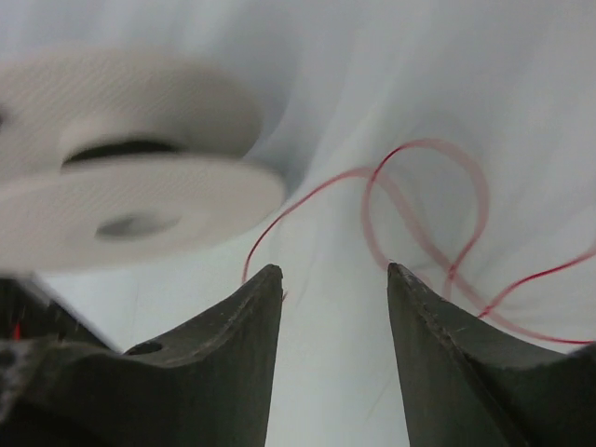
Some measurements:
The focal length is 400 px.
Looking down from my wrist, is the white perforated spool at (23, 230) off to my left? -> Yes.
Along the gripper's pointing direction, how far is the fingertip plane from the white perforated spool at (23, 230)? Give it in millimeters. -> 48
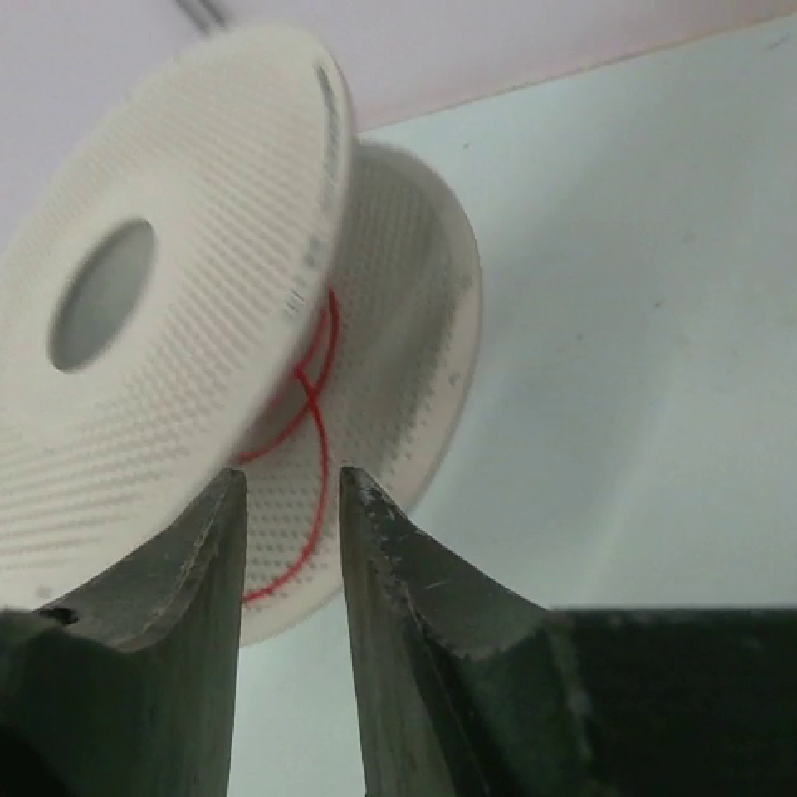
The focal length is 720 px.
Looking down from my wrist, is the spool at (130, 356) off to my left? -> Yes.
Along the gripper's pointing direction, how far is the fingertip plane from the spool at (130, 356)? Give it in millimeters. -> 55
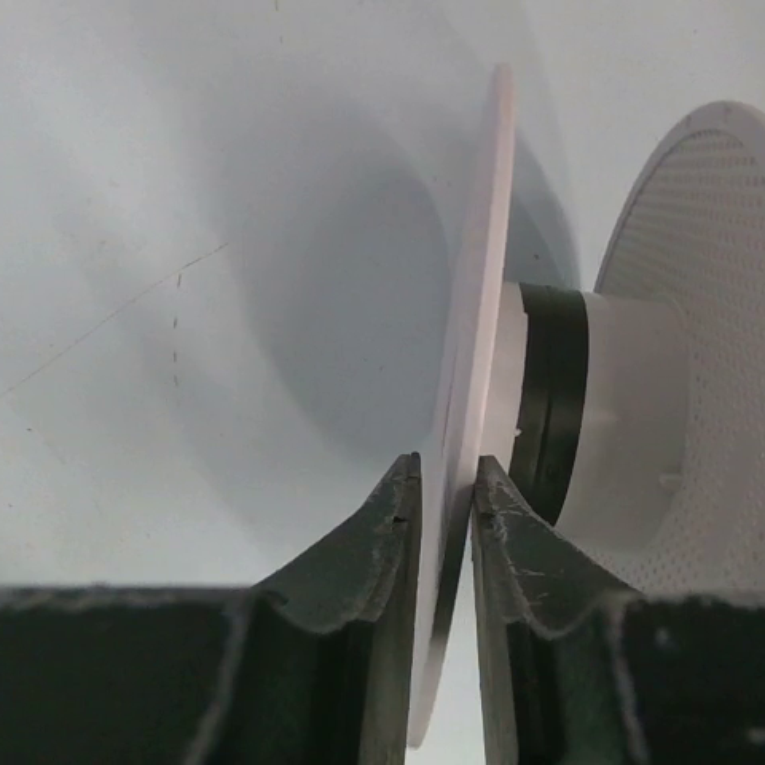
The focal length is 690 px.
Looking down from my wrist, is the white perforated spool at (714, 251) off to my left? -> No.
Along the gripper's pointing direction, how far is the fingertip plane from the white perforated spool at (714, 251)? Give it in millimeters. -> 58
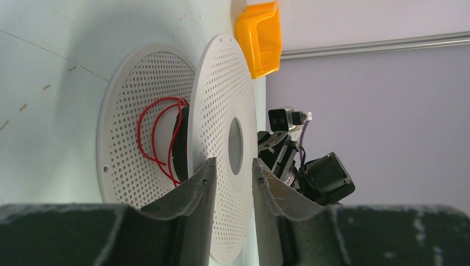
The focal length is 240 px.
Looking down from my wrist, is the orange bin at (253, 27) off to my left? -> No.
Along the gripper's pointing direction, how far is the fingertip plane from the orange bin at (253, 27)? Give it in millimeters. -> 359
